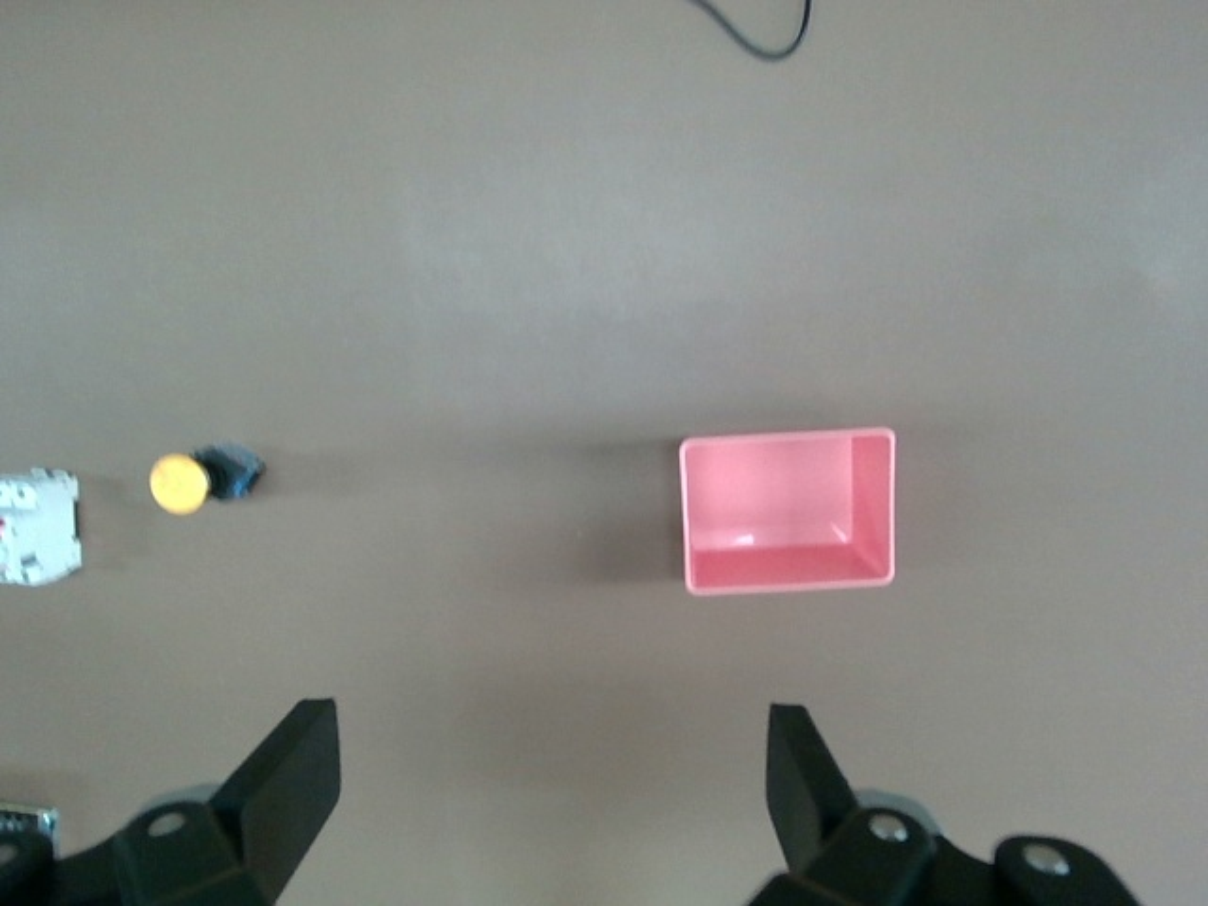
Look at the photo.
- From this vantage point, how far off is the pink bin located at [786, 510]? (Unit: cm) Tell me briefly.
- That's 56 centimeters.
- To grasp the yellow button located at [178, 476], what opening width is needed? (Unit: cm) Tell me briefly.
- It's about 4 centimeters across.
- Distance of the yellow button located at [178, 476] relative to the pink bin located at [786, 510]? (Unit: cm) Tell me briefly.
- Roughly 43 centimeters.
